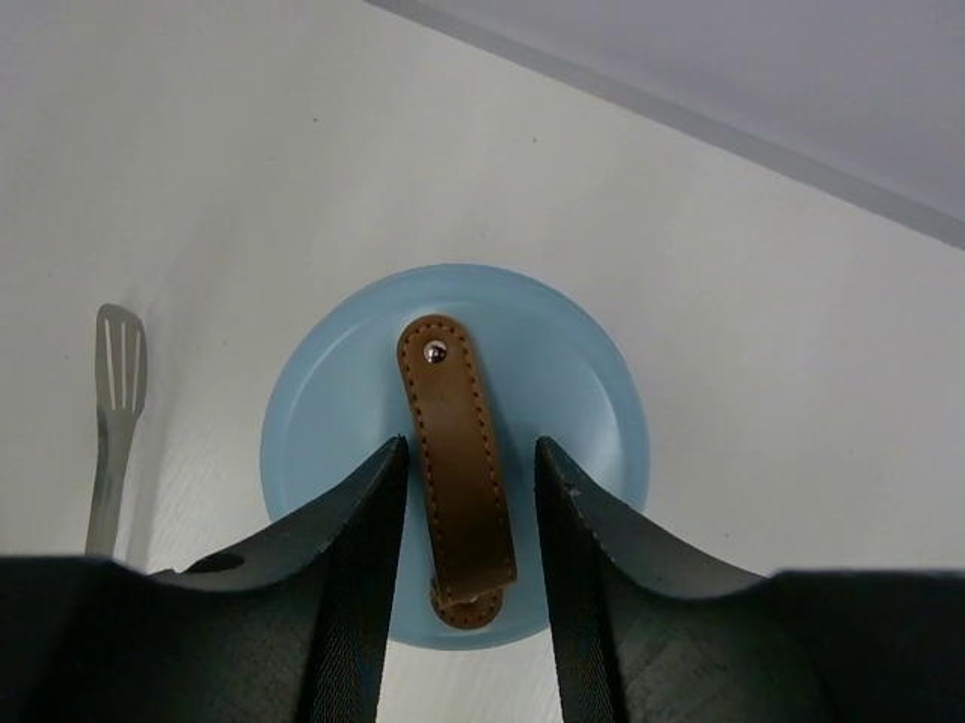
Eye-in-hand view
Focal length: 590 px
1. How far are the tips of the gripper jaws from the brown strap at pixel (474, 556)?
approximately 1.0 inches
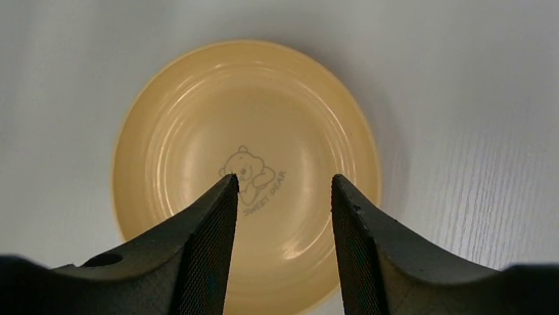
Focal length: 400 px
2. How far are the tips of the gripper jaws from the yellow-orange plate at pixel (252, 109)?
approximately 6.1 inches
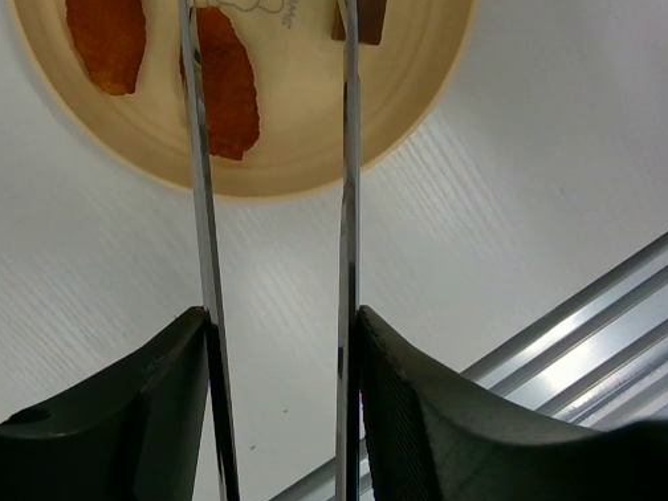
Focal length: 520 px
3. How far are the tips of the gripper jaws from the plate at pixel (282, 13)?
approximately 6.2 inches
